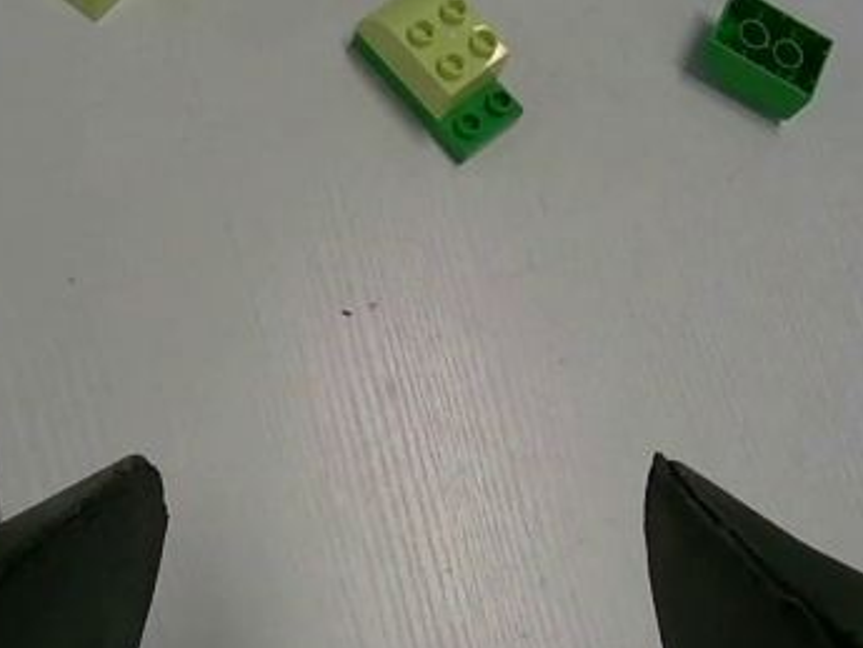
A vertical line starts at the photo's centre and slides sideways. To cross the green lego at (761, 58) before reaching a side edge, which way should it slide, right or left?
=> Right
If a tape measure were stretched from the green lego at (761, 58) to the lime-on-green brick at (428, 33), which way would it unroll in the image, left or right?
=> Left
